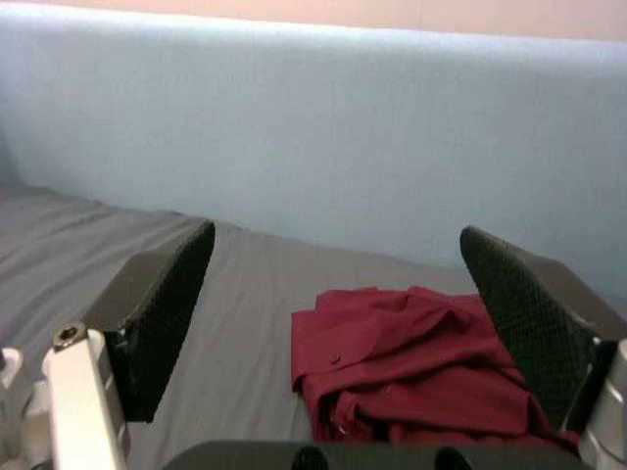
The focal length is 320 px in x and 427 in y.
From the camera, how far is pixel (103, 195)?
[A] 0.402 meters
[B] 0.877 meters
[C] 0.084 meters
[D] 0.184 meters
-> [B]
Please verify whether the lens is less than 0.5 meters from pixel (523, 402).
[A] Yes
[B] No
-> [A]
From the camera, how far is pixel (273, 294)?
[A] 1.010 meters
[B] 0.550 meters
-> [B]
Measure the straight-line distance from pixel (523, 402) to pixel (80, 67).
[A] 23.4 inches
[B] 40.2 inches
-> [B]
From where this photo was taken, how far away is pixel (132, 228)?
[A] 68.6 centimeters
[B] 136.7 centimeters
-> [A]
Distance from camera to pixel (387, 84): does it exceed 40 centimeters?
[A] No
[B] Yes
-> [B]
